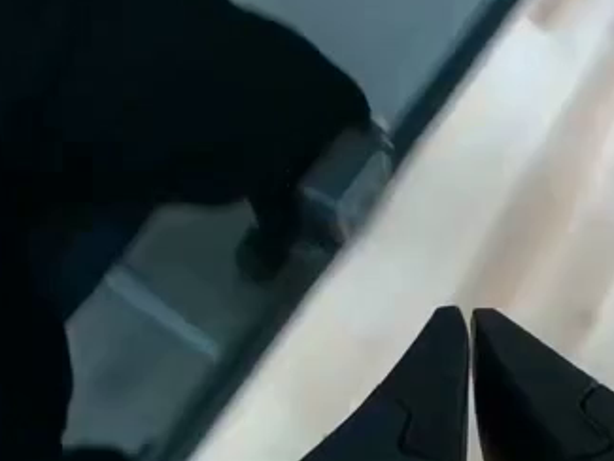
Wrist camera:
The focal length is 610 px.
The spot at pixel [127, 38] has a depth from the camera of 61.2cm.
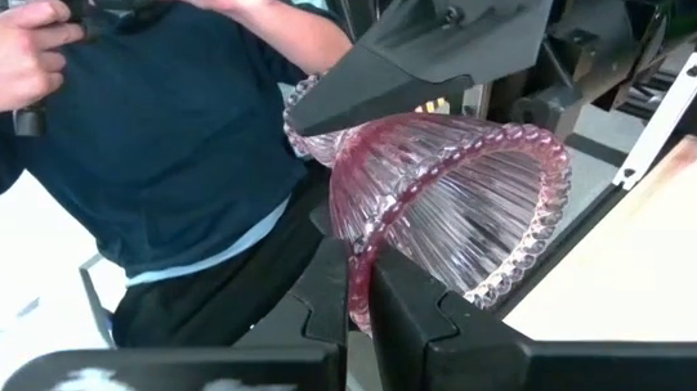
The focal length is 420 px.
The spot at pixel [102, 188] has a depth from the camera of 68.1cm.
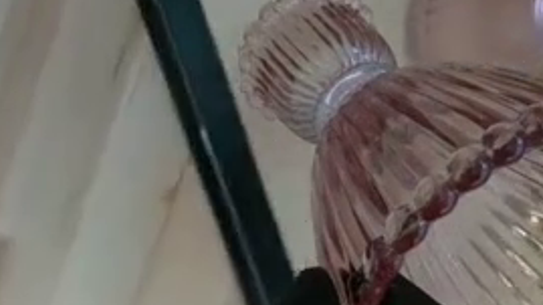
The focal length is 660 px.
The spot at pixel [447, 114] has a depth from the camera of 10.9cm.
